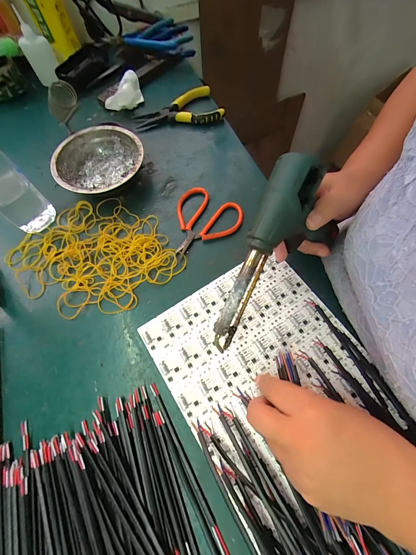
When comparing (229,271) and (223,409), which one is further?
(229,271)

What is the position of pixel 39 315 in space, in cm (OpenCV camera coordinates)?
(-20.9, 4.7, 29.2)

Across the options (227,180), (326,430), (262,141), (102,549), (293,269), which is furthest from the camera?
(262,141)

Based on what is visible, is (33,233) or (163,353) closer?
(163,353)

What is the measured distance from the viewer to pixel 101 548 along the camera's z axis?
0.20 metres

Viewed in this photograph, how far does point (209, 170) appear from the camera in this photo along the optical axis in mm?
371

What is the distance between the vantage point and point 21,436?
236 mm

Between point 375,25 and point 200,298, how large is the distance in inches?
36.02

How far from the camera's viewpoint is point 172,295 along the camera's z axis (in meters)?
0.30

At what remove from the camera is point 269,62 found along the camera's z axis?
0.59 metres

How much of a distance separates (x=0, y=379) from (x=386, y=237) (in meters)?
0.40

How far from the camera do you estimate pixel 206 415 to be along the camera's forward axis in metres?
0.24

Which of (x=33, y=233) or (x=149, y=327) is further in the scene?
(x=33, y=233)

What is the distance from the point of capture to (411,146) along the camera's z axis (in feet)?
0.61

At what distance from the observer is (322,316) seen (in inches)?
11.00

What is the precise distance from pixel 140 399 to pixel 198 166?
33.3cm

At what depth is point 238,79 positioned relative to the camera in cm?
60.2

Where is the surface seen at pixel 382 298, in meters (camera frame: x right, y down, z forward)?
(0.138, 0.017, 0.187)

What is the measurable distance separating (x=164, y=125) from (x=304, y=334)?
39.2 centimetres

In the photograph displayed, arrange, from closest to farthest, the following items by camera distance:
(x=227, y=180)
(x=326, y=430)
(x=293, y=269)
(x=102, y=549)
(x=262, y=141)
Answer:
(x=326, y=430), (x=102, y=549), (x=293, y=269), (x=227, y=180), (x=262, y=141)

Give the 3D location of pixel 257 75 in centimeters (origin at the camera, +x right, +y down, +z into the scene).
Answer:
(13.1, -53.3, 62.1)

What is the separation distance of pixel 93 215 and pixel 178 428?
11.78 inches

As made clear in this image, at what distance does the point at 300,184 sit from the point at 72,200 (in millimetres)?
318
